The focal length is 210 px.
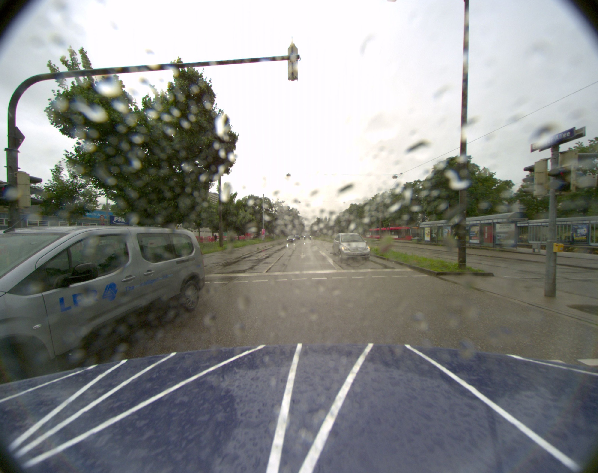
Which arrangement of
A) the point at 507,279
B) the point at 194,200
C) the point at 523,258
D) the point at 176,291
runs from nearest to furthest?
the point at 176,291, the point at 507,279, the point at 194,200, the point at 523,258

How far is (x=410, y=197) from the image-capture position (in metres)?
64.3

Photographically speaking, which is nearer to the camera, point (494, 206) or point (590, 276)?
point (590, 276)

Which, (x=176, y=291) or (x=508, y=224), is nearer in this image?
(x=176, y=291)

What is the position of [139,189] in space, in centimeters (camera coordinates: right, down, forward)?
(-845, -256, 1103)

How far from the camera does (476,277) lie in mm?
7313

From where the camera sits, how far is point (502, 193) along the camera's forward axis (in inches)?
2344

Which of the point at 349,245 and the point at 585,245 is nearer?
the point at 349,245

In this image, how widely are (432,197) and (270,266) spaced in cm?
5095

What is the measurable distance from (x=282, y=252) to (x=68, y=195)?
642 inches

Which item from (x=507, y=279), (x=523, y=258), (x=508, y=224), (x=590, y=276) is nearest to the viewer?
(x=507, y=279)

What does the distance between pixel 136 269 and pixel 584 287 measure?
11606mm

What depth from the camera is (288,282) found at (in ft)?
25.0

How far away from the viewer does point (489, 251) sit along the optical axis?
1840cm

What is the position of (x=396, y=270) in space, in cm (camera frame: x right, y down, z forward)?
(431, 139, 934)

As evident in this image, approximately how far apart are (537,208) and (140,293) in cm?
6222

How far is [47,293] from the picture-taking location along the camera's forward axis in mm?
2117

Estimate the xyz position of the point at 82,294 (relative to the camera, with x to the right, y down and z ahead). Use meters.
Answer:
(-2.43, 0.62, 2.34)

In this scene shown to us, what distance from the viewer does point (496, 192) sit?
2325 inches

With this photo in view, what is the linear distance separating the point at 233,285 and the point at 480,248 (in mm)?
22790

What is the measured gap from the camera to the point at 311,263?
12.1 metres

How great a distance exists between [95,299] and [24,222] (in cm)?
3646

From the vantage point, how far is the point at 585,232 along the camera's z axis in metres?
20.9
